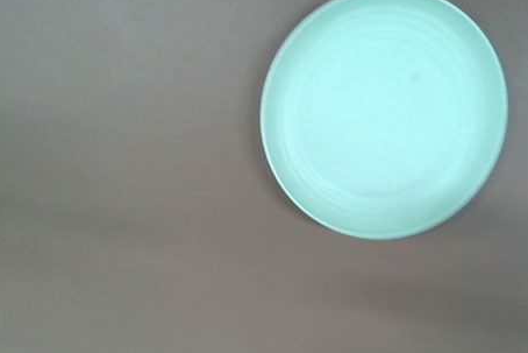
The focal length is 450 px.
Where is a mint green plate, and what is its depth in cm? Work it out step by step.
Pixel: (385, 106)
Edge pixels: (261, 112), (506, 112)
Size in pixels = 506 - 261 = 245 px
Actual size ~ 22.6 cm
Depth = focal length * actual size / size in pixels = 450 * 22.6 / 245 = 41.5 cm
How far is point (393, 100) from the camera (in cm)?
42.9
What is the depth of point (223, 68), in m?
0.432
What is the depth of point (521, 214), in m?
0.457
